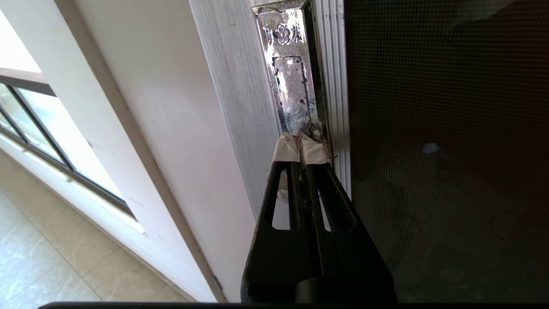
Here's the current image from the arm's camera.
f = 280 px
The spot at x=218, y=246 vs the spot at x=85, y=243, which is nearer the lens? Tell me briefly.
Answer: Looks like the spot at x=218, y=246.
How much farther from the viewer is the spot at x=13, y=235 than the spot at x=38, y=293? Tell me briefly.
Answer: Around 0.5 metres deeper.
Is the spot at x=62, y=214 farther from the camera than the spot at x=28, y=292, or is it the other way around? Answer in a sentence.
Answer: The spot at x=62, y=214 is the more distant one.
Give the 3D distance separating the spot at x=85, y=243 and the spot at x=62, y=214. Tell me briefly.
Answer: Close to 0.5 metres.
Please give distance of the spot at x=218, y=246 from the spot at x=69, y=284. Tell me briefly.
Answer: roughly 1.7 metres
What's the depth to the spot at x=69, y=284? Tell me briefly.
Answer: Around 1.9 metres.
